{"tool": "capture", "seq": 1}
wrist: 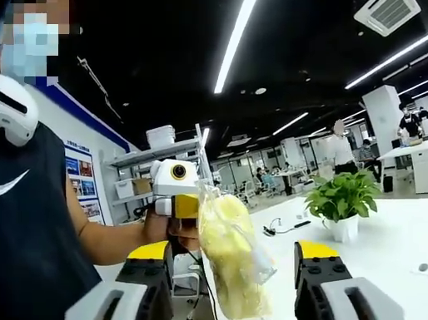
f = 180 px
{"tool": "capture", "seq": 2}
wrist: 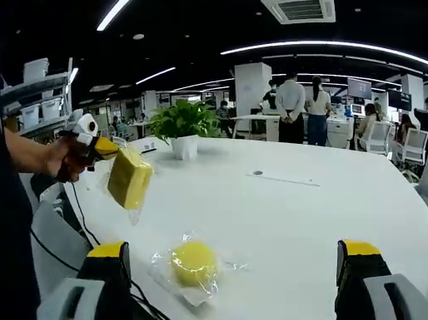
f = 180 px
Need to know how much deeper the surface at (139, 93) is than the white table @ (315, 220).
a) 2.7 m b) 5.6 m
b) 5.6 m
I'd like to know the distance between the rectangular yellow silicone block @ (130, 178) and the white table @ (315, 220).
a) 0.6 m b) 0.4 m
b) 0.4 m
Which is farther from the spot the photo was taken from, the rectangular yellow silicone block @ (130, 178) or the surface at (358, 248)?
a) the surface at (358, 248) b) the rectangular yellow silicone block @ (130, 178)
b) the rectangular yellow silicone block @ (130, 178)
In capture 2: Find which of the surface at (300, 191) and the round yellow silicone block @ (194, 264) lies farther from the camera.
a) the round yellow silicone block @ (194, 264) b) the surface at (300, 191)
b) the surface at (300, 191)
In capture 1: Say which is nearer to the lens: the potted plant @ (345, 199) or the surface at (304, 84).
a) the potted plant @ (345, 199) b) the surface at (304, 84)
a) the potted plant @ (345, 199)
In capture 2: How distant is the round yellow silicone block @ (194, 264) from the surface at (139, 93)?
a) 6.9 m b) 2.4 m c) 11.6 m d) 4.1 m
a) 6.9 m
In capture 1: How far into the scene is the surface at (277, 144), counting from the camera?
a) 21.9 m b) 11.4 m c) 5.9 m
c) 5.9 m
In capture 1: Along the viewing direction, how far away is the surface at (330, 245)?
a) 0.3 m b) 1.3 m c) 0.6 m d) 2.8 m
c) 0.6 m
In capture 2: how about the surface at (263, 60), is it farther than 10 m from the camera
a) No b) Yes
a) No
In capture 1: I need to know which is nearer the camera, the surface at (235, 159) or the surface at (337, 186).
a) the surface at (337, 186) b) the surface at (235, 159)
a) the surface at (337, 186)
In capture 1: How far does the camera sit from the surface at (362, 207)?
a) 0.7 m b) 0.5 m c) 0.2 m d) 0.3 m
b) 0.5 m
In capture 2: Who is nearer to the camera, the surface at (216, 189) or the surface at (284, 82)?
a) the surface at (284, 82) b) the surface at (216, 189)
b) the surface at (216, 189)
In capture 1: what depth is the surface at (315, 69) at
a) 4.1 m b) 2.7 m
b) 2.7 m
